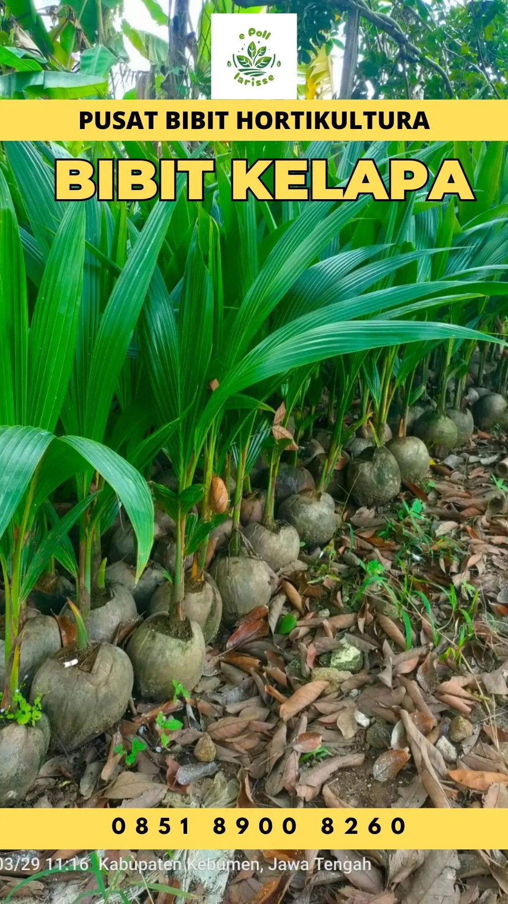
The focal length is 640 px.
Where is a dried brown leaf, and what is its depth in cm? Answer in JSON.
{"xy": [128, 786], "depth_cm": 153.2}
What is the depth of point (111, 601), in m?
1.733
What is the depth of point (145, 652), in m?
1.682
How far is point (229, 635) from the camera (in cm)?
197.8
